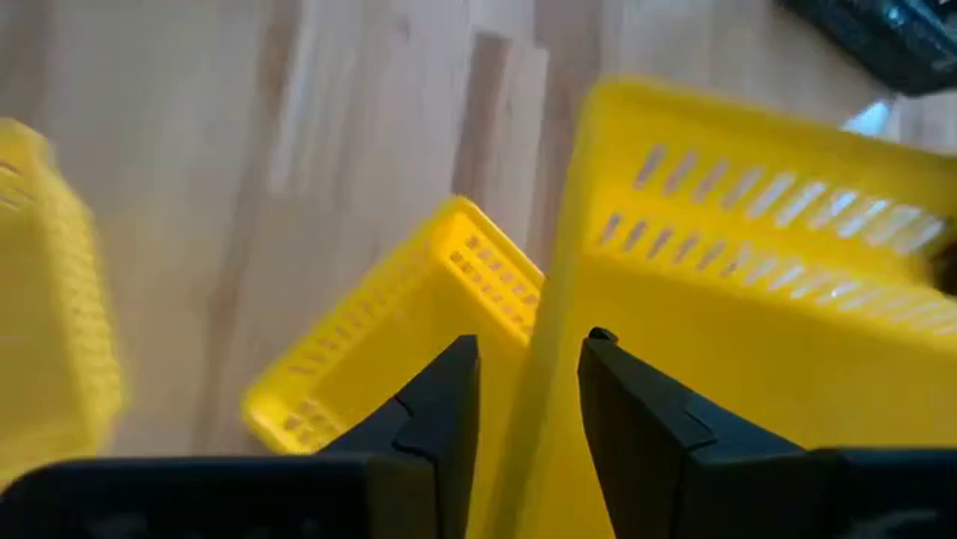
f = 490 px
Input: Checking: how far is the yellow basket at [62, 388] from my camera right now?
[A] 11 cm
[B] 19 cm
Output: B
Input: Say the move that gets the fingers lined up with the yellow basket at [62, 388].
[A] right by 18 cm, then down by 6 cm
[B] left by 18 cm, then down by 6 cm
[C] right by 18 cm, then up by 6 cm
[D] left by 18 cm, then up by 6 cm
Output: B
